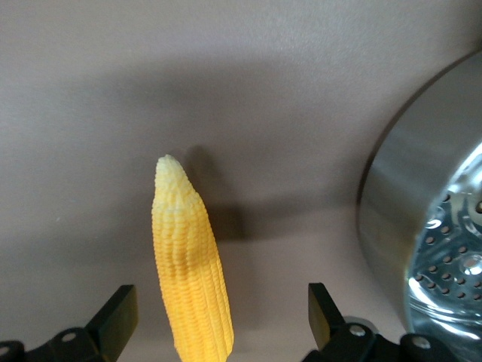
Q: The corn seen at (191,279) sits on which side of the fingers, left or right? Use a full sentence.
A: In this image, the corn seen at (191,279) sits on the gripper's left.
